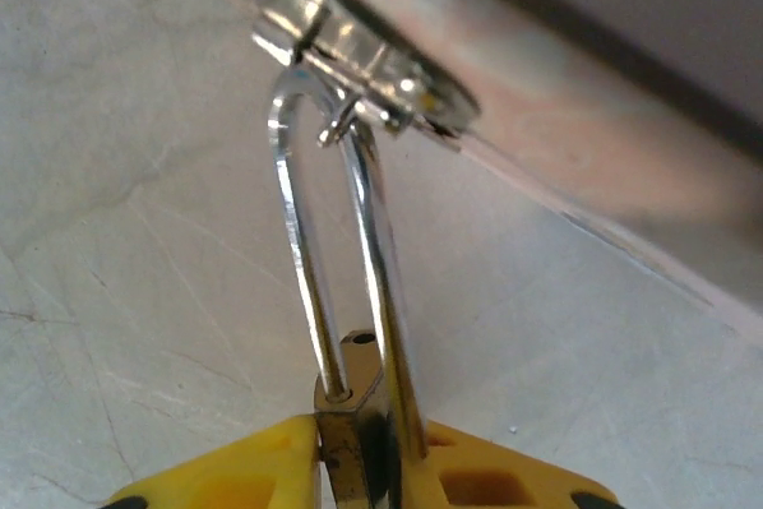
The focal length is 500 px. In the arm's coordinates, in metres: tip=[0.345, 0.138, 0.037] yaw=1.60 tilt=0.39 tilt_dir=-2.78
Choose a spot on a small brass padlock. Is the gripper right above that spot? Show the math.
Small brass padlock: pixel (361, 458)
Going straight down, the gripper lands at: (356, 444)
Error right in the picture ≈ 0.002 m
Error up in the picture ≈ 0.001 m
Picture right, in the arm's axes = (cos(yaw), sin(yaw)) = (cos(1.60), sin(1.60)) = (-0.029, 1.000)
Picture up, in the arm's axes = (-sin(yaw), cos(yaw)) = (-1.000, -0.029)
Move = error right × picture right + error up × picture up = 0.002 × (-0.029, 1.000) + 0.001 × (-1.000, -0.029) = (-0.001, 0.002) m
Target = tip + move = (0.345, 0.138) + (-0.001, 0.002) = (0.344, 0.140) m
Distance to move = √((-0.001)² + 0.002²) = 0.002 m
Lined up (within 0.02 m)? 0.002 < 0.02, so yes
